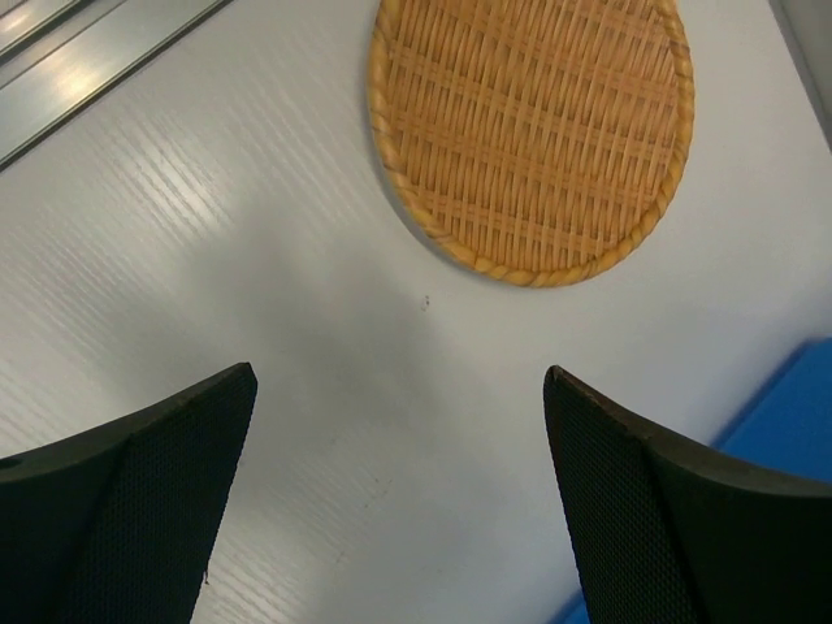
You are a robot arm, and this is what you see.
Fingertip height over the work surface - 9.6 cm.
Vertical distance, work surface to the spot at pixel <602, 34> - 1.5 cm.
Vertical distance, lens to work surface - 23.6 cm.
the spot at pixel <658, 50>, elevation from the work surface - 1.8 cm.
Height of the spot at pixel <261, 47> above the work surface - 0.0 cm.
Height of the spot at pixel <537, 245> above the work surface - 1.5 cm.
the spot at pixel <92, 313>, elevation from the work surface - 0.0 cm.
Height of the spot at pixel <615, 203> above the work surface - 1.6 cm.
